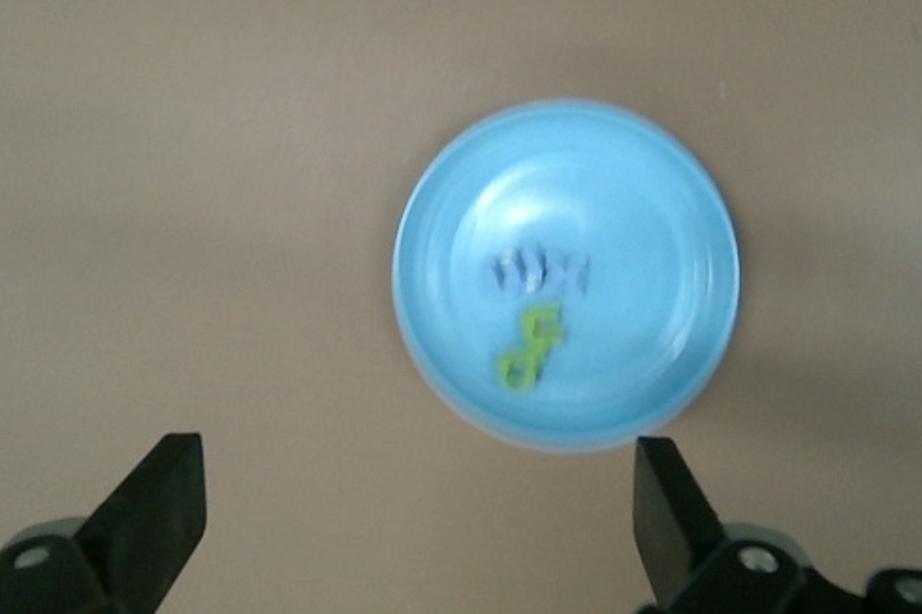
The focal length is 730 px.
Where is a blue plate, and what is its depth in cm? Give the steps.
Pixel: (565, 260)
Opposite edges: (566, 102), (566, 449)
Span in pixels = 449 - 102 = 347 px
Real span ≈ 20.3 cm
Distance from the camera = focal length · real span / span in pixels = 730 · 20.3 / 347 = 42.7 cm
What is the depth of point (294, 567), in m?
0.483
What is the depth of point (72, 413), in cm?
50.9
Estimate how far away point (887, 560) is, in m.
0.421
